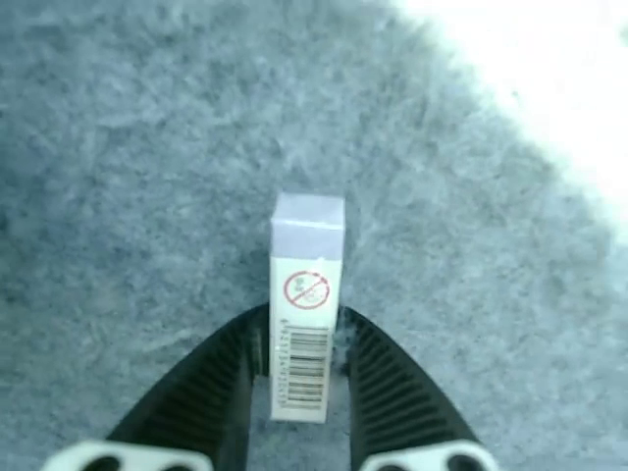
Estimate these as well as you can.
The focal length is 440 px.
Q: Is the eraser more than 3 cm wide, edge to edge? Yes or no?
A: no
